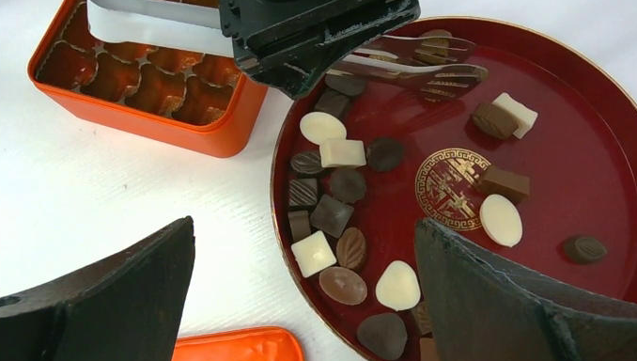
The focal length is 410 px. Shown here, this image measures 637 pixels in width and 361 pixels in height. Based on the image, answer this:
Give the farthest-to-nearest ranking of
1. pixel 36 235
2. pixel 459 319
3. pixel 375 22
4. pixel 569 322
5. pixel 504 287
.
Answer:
pixel 36 235
pixel 375 22
pixel 459 319
pixel 504 287
pixel 569 322

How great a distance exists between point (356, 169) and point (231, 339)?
16.6 cm

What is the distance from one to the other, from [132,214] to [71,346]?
0.30 metres

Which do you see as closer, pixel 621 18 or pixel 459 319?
pixel 459 319

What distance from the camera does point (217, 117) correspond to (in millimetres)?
352

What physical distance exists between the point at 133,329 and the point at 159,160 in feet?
0.94

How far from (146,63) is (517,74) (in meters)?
0.32

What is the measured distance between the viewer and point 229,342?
30.4 centimetres

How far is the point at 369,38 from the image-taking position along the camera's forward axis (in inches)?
8.59

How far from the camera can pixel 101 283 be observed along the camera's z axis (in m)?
0.08

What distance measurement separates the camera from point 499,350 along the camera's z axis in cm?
8.4

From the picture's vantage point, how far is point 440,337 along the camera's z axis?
12.2 centimetres

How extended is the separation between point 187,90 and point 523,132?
27.6 cm

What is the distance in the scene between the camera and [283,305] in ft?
1.03

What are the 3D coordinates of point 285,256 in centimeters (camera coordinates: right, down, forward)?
(-2.5, 5.6, 30.0)

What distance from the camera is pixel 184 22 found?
212 millimetres

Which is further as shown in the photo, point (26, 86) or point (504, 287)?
point (26, 86)

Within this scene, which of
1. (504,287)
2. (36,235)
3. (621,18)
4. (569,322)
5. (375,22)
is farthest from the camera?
(621,18)

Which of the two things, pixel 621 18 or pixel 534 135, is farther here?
pixel 621 18

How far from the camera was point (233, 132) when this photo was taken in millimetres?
323

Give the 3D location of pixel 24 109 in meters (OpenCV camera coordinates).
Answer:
(-0.284, -0.069, 0.381)

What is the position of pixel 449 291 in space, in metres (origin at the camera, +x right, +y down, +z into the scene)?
(0.036, 0.031, 0.113)

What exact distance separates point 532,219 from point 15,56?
19.97 inches
